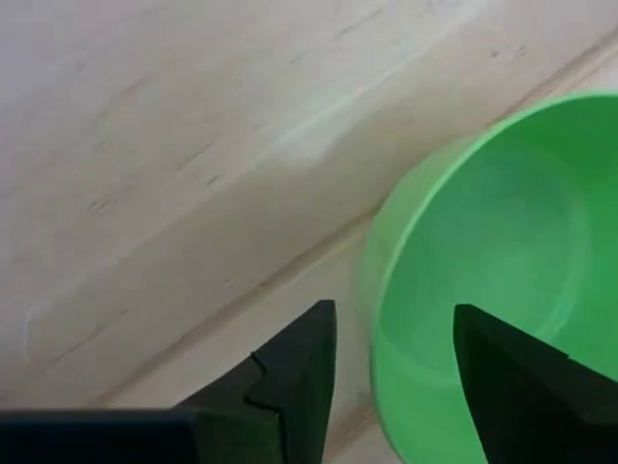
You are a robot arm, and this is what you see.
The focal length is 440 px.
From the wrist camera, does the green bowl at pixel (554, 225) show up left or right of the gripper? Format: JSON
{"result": "right"}
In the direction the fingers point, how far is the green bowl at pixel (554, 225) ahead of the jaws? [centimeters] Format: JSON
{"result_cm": 5.6}
